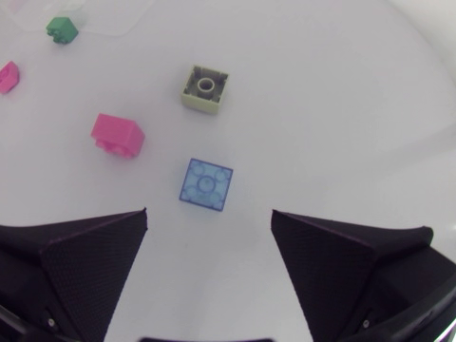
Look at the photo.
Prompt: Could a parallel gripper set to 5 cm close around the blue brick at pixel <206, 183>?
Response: yes

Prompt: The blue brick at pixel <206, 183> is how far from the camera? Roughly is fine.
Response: ~15 cm

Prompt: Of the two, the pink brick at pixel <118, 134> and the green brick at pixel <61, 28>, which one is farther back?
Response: the green brick

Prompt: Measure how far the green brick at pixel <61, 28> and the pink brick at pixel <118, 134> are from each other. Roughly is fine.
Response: ~17 cm

